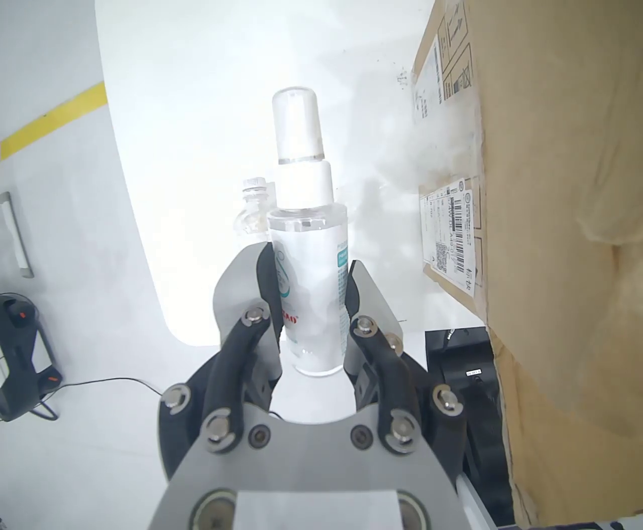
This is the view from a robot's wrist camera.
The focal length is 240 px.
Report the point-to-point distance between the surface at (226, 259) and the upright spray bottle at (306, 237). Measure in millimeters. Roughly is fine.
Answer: 276
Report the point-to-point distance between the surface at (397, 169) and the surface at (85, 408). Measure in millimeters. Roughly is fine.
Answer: 2106
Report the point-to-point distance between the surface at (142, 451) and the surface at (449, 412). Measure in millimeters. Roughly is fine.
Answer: 1992
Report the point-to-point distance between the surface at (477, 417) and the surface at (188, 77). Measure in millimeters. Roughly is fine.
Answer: 1013
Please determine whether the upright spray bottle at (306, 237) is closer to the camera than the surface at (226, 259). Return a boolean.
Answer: true
